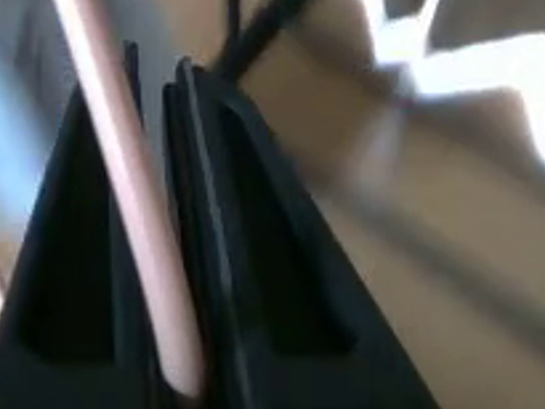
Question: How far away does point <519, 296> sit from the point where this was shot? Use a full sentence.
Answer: The depth of point <519, 296> is 43.5in.

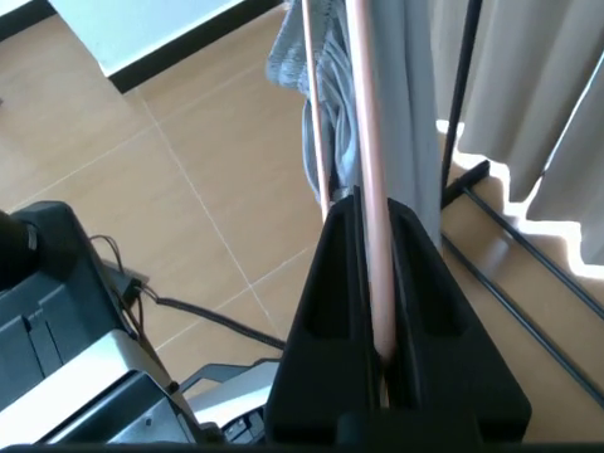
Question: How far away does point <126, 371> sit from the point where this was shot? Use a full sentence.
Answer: The depth of point <126, 371> is 15.9in.

